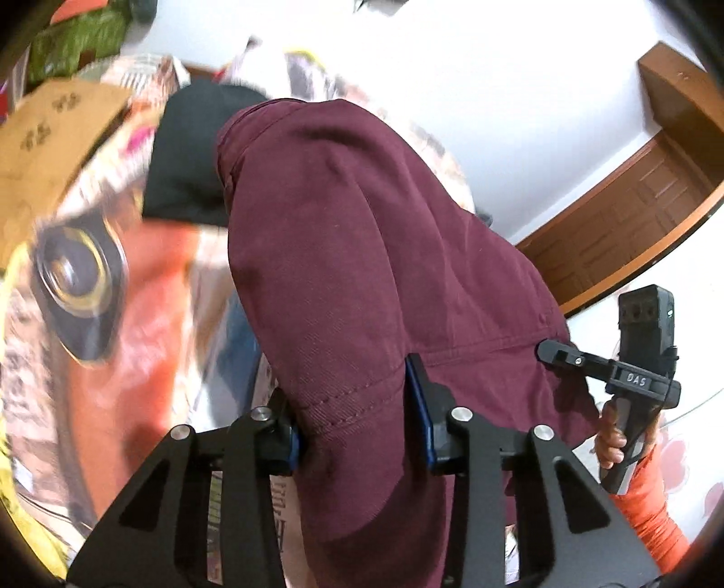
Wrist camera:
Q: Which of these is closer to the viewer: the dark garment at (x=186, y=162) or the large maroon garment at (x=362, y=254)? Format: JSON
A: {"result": "large maroon garment"}
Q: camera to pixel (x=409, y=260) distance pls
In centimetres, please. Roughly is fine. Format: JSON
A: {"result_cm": 14}
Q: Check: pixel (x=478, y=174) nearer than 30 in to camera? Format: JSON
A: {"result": false}
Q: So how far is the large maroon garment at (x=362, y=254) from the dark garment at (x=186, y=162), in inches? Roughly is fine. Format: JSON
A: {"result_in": 9}
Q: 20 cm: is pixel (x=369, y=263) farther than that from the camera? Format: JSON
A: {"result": false}
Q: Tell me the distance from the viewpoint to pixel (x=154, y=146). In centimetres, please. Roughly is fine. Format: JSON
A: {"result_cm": 19}
